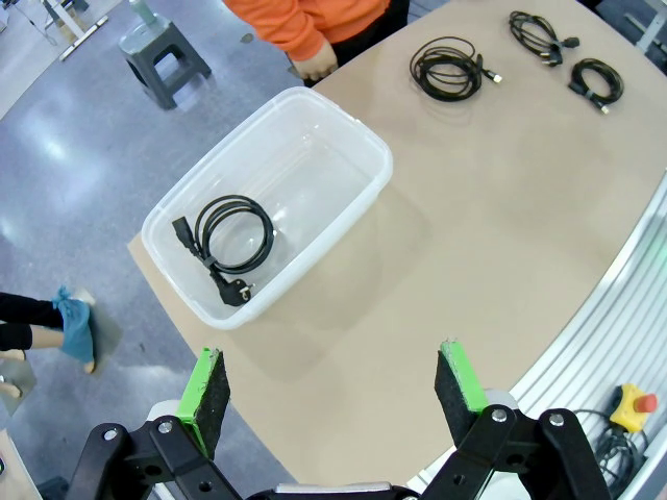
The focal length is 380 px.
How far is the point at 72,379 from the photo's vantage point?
4.887 feet

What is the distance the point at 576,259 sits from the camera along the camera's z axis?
52.7 cm

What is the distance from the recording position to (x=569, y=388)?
604mm

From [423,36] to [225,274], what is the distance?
0.603m

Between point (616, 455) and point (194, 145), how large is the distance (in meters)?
1.997

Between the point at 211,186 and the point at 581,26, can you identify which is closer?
the point at 211,186

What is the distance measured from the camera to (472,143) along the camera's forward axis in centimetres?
59.6

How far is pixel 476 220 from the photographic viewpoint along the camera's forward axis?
562 mm

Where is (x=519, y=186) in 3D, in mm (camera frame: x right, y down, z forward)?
(312, -117, 568)

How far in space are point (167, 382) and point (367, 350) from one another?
1.245 metres

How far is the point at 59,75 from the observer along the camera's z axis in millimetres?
2143

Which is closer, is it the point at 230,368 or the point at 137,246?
the point at 230,368

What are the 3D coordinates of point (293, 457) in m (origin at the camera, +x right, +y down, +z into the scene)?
(-0.056, 0.294, 0.501)

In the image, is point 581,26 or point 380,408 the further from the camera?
point 581,26

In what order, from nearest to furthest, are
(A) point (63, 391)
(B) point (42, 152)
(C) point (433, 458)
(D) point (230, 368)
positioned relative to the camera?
(C) point (433, 458), (D) point (230, 368), (A) point (63, 391), (B) point (42, 152)

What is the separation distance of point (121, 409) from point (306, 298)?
1.407 m

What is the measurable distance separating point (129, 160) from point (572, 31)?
1.997 m

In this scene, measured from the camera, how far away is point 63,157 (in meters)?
1.877

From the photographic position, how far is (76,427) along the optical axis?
4.667 feet

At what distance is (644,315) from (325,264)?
70.1cm

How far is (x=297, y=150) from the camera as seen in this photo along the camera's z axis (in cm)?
60.8

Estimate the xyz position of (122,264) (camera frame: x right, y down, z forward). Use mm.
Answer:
(-997, 32, 1618)

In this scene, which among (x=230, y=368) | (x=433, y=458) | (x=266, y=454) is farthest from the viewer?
(x=266, y=454)
